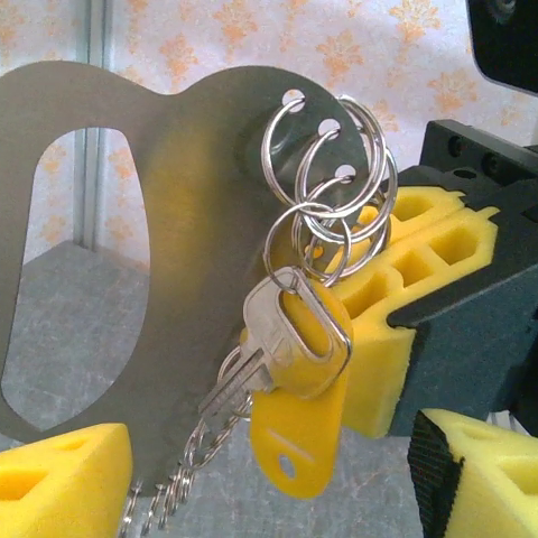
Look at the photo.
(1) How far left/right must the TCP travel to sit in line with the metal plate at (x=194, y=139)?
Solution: Best guess: 1.5 centimeters left.
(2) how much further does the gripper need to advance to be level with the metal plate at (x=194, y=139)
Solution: Something like 1.6 centimeters.
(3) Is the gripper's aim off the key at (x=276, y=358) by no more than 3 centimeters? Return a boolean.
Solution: true
